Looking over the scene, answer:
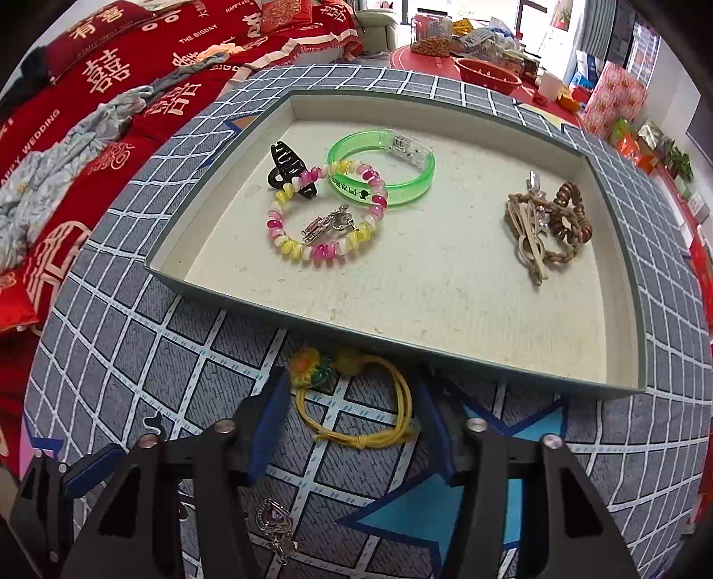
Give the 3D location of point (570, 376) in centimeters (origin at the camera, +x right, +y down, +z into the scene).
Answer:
(12.6, 4.1, 11.5)

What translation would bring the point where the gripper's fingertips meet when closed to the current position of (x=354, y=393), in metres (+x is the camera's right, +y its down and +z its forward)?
(0.001, 0.006, -0.005)

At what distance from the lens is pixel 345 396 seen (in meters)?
0.124

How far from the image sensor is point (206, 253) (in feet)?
0.539

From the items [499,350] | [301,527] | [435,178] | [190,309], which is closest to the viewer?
[301,527]

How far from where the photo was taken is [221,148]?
0.729 feet

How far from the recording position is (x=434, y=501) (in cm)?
10.0

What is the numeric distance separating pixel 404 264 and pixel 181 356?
0.457ft

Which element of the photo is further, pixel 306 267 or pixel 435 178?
pixel 435 178

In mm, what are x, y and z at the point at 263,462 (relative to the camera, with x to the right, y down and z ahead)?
(-27, 49, 73)

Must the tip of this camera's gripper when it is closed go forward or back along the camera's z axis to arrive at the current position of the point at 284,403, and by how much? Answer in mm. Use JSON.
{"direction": "back", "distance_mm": 25}

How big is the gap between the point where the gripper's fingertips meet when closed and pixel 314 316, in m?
0.037

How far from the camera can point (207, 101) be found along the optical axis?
2.171ft

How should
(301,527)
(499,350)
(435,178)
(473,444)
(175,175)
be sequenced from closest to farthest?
(473,444) < (301,527) < (499,350) < (435,178) < (175,175)

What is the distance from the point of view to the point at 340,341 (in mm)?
120

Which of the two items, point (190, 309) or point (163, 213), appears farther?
point (163, 213)

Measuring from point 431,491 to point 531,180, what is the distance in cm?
22.9

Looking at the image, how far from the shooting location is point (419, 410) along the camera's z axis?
0.342ft

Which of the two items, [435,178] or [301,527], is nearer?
[301,527]

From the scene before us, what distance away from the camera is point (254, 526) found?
0.097 meters

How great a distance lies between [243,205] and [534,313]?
0.202 meters

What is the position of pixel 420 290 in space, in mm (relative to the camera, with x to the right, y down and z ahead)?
(37, -7, 141)

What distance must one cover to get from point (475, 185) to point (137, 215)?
0.302m

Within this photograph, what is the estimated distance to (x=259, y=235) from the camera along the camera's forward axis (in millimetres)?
164

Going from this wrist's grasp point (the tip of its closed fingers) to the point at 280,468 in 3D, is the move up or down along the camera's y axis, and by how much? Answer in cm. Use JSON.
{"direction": "down", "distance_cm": 4.2}

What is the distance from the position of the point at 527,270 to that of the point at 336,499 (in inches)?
6.48

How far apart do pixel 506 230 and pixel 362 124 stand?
16.0cm
